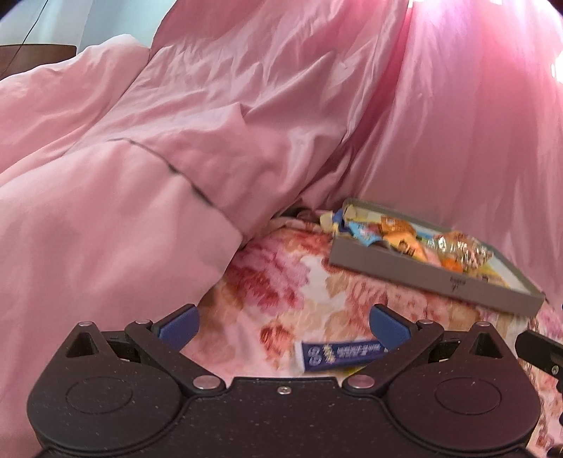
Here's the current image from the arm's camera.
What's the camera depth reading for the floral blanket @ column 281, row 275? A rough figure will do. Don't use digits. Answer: Thirty-one centimetres
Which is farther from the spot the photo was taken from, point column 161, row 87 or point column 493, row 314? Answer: Point column 161, row 87
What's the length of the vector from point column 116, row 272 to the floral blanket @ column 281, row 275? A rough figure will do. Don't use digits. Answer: Nineteen centimetres
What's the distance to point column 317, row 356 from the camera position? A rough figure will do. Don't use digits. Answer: Twenty-five centimetres
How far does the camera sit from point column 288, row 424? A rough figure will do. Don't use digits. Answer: Five centimetres
